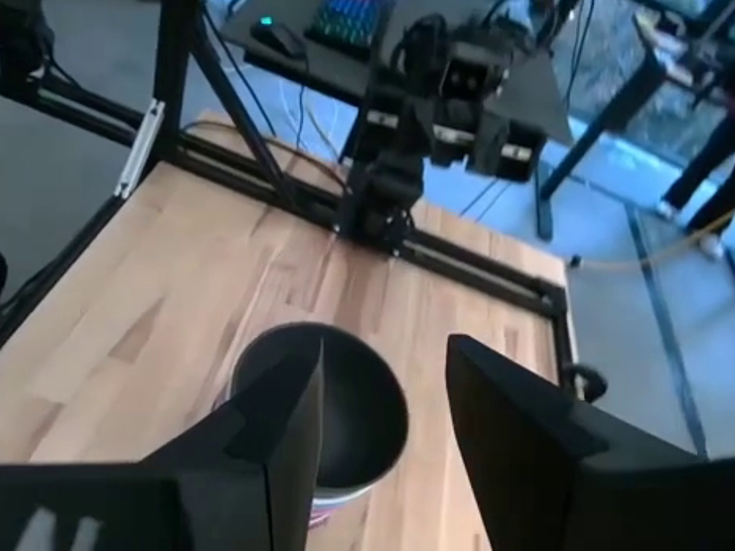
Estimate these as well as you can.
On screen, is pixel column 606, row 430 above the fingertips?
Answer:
no
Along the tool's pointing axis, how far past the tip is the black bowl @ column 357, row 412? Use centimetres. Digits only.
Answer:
28.1
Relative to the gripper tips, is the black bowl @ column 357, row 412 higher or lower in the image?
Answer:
lower
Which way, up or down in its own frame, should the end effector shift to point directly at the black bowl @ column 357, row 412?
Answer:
down
